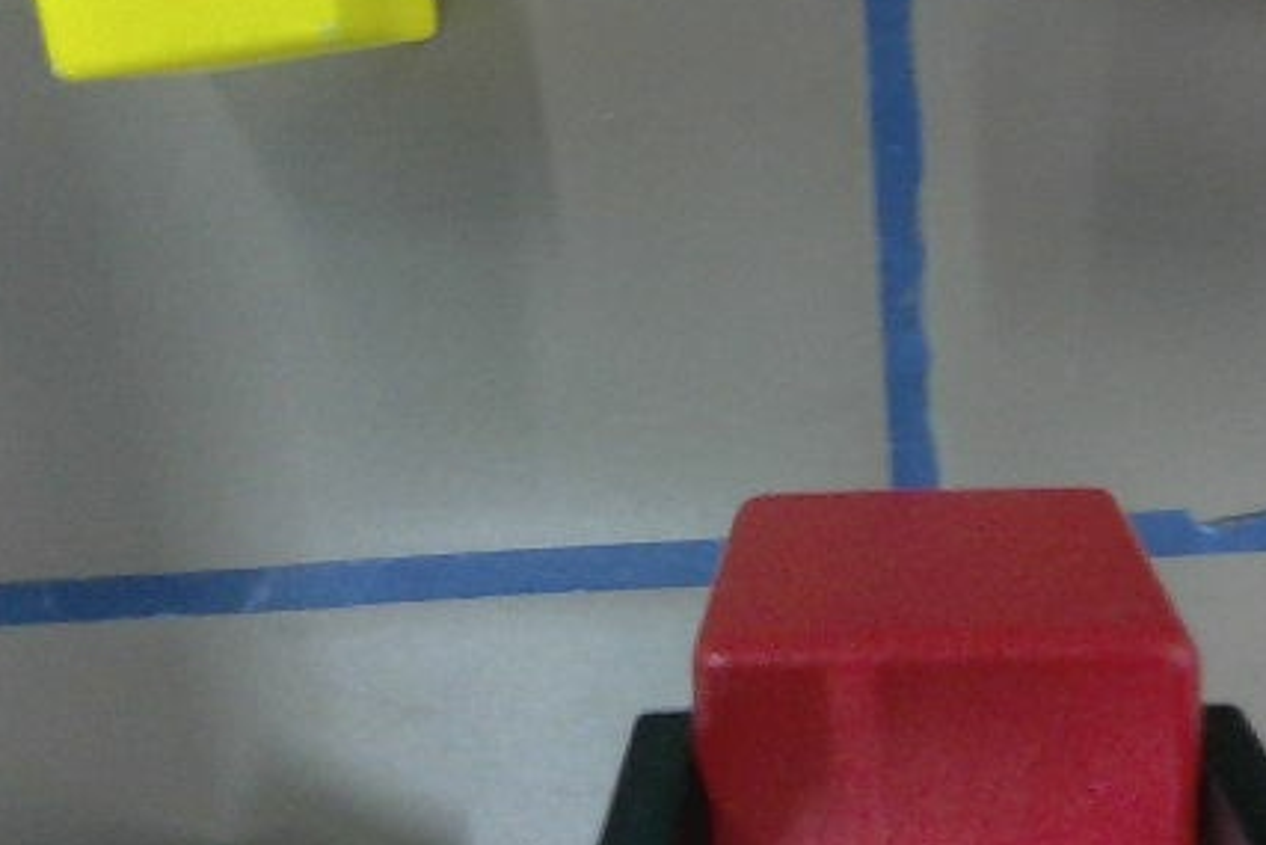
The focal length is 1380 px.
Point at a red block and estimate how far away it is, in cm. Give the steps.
Location: (950, 721)
Edges: (698, 744), (1199, 744)
Span in pixels = 1199 − 698 = 501 px
Actual span ≈ 4.9 cm
Depth = focal length × actual span / span in pixels = 1380 × 4.9 / 501 = 13.5 cm
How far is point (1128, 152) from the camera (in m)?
0.260
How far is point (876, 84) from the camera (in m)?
0.260
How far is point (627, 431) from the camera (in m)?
0.276
